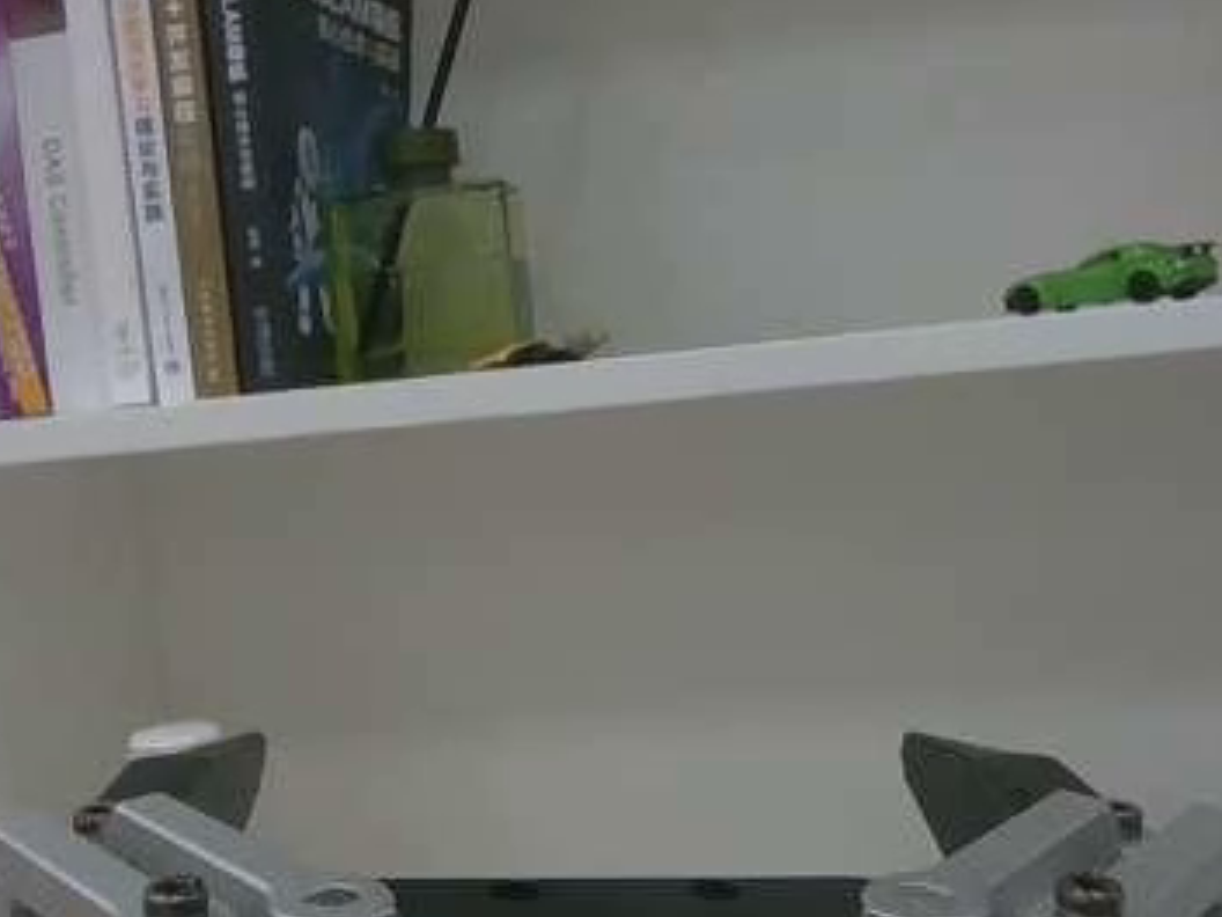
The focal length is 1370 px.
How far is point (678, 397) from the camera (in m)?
0.516
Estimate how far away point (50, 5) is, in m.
0.643
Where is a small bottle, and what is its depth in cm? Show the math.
Pixel: (421, 251)
Edge pixels: (328, 259), (521, 243)
Span in the image = sqrt((521 - 328)^2 + (259 - 243)^2) = 194 px
Real span ≈ 9.3 cm
Distance = focal length * real span / span in the image = 1370 * 9.3 / 194 = 65.7 cm
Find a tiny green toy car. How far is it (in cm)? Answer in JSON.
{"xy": [1140, 272], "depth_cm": 52.4}
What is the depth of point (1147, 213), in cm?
70.6
